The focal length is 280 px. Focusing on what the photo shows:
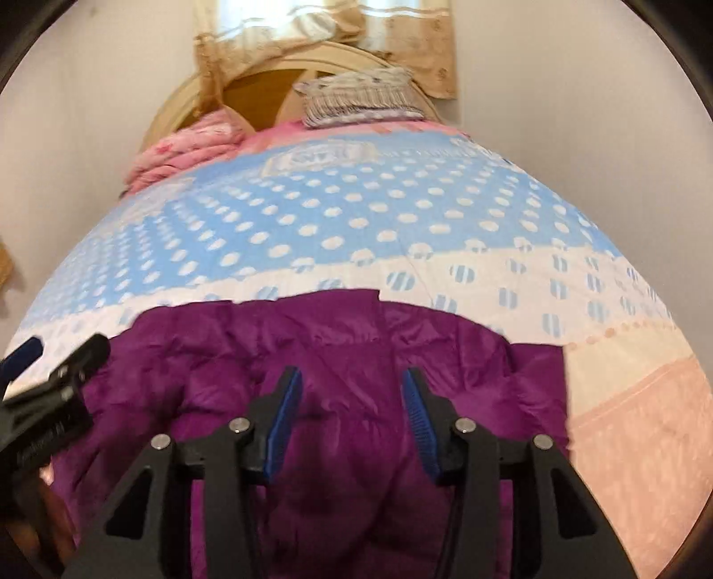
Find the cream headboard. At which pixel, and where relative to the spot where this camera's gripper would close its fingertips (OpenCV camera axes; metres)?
(186, 103), offset (-0.929, -1.198, 0.918)

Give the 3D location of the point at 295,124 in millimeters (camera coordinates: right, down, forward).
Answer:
(-256, -883, 1117)

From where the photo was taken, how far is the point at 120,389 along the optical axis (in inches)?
5.12

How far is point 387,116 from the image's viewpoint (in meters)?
1.006

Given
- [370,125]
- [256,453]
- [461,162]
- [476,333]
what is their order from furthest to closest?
1. [370,125]
2. [461,162]
3. [476,333]
4. [256,453]

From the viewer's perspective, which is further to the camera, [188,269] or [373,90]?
[373,90]

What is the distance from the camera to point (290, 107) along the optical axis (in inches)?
46.41

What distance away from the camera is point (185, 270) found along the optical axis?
344 mm

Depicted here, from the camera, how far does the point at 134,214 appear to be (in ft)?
2.074

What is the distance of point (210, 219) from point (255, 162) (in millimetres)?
374

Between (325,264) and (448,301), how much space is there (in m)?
0.143

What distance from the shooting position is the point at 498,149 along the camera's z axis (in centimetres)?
136.0

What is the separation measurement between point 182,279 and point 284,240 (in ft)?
0.508

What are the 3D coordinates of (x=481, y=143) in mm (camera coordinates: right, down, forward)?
(842, -1020, 1355)

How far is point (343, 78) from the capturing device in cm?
101.7

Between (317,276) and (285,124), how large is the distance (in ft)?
4.343

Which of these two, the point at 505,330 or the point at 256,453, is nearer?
the point at 256,453

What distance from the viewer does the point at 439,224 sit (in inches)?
13.75
